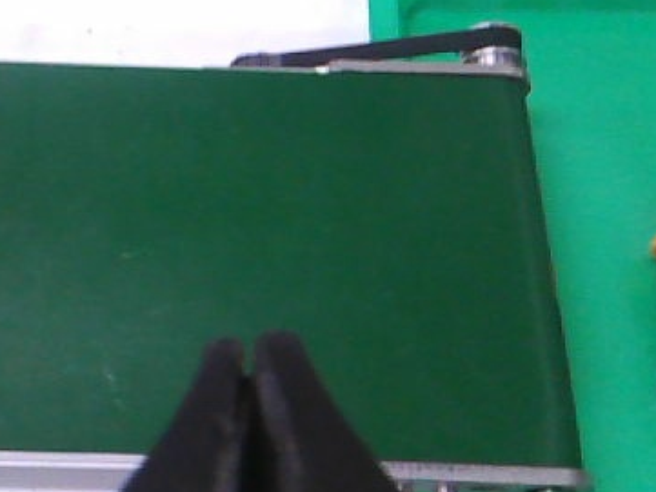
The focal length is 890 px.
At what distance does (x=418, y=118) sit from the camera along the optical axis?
34.3 centimetres

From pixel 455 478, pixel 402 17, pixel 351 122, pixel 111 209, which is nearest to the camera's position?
pixel 455 478

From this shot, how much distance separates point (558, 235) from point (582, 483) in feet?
0.453

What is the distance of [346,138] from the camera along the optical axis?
336 mm

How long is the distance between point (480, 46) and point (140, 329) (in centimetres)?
17.5

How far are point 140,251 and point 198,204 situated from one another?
0.027m

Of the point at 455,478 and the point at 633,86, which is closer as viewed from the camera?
the point at 455,478

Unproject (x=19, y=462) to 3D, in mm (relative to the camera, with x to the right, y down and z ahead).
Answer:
(-96, 67, 278)

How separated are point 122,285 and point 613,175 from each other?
236 mm

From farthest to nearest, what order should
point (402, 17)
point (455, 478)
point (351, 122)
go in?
1. point (402, 17)
2. point (351, 122)
3. point (455, 478)

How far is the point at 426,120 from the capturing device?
1.126ft

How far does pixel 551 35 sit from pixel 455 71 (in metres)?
0.118

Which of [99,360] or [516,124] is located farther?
[516,124]

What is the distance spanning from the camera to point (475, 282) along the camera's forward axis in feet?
1.044

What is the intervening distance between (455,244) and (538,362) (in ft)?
0.157

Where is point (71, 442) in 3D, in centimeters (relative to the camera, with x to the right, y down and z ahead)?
(-8.0, 6.1, 28.1)

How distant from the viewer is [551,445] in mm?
297

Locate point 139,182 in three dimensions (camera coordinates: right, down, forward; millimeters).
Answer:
(-69, -23, 320)

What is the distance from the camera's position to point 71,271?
30.4cm

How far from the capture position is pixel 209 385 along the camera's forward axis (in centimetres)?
9.7

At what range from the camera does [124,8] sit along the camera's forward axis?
0.433 metres

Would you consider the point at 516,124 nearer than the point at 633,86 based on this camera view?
Yes

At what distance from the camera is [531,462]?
29.4cm
